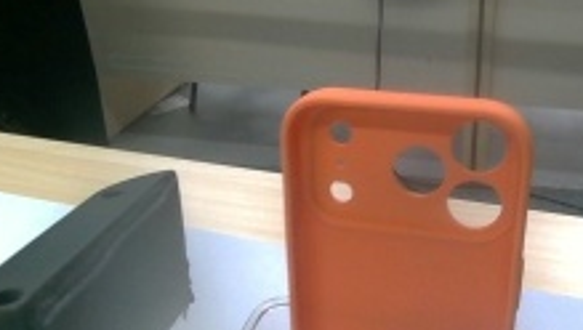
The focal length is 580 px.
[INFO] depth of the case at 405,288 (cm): 18.8
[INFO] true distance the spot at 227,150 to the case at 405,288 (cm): 170.8
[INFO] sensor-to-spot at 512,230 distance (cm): 16.9
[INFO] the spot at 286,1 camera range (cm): 145.0
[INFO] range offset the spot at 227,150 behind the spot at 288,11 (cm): 41.3
